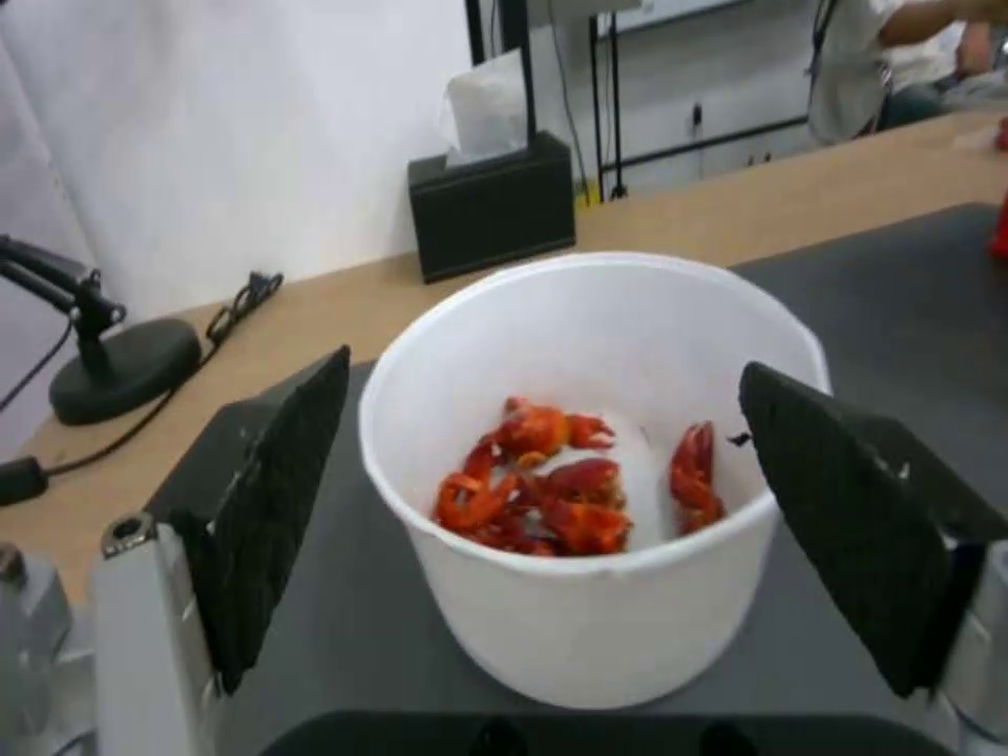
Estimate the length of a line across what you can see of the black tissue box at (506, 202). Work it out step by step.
Actual size ≈ 19.6 cm
Opposite edges: (415, 223), (571, 188)
Apparent size = √((571 - 415)² + (223 - 188)²) = 160 px
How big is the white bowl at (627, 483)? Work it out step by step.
Actual size ≈ 20.9 cm
Opposite edges: (365, 388), (770, 536)
Apparent size = √((770 - 365)² + (536 - 388)²) = 431 px
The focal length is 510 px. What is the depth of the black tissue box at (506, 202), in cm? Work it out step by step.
Depth = focal length × actual size / apparent size = 510 × 19.6 / 160 = 62.5 cm
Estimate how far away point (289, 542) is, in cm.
9.9
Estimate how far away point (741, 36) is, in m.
2.828
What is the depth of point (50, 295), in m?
0.527
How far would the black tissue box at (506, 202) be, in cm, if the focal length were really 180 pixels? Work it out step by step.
Depth = focal length × actual size / apparent size = 180 × 19.6 / 160 = 22.1 cm
